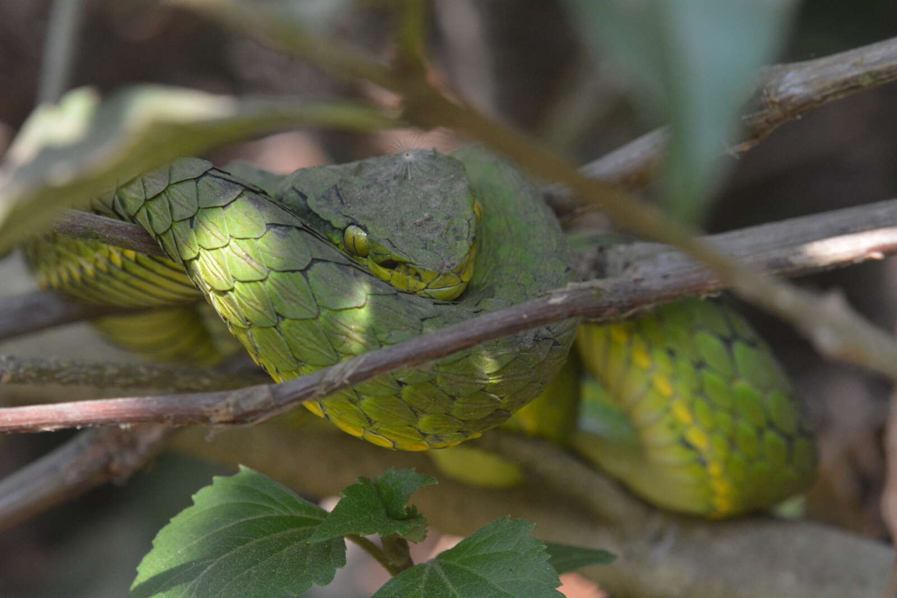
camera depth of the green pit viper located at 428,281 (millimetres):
179
